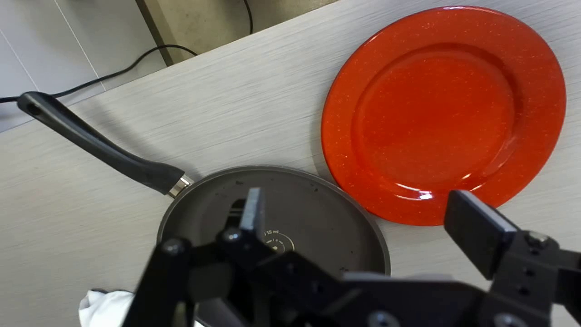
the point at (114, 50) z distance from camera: 1.066 m.
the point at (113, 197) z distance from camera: 0.498 m.
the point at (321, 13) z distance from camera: 0.371 m.
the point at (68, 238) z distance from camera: 0.545 m.
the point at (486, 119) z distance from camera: 0.383 m.
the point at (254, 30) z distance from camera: 1.263 m.
